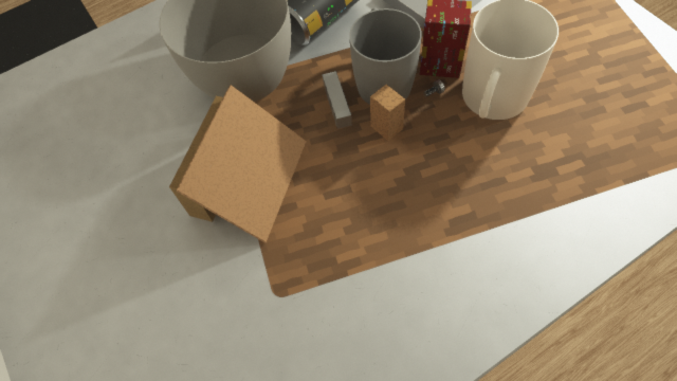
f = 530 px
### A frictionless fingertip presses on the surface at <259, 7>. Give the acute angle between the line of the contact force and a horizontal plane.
11 degrees

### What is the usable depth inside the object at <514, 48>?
4 in

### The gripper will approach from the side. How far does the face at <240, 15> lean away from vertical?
15 degrees

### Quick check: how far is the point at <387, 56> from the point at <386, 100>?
5 in

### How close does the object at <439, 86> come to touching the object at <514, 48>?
1 in

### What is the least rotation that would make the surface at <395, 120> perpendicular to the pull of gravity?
90 degrees

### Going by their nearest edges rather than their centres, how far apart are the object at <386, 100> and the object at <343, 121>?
1 in

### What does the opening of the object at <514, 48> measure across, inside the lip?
4 in

